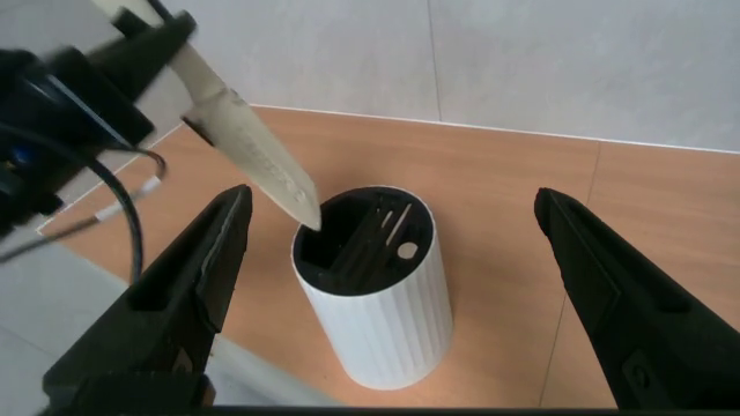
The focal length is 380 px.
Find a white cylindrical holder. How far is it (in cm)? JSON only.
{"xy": [374, 283], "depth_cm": 34.6}
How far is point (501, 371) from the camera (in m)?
0.458
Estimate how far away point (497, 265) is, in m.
0.572
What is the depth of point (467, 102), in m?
0.802
